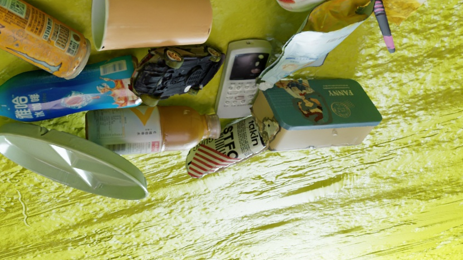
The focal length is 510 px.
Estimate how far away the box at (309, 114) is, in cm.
72.7
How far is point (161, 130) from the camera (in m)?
0.688
